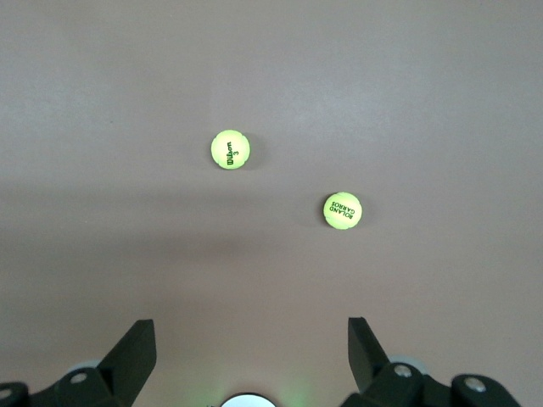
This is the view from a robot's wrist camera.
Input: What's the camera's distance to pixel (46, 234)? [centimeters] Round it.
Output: 65
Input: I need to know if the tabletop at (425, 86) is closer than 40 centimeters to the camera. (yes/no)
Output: no
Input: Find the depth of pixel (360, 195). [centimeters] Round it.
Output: 63
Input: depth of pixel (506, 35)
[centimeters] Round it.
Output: 58
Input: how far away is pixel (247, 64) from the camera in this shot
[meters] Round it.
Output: 0.59
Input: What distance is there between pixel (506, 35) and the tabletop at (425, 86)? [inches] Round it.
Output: 6
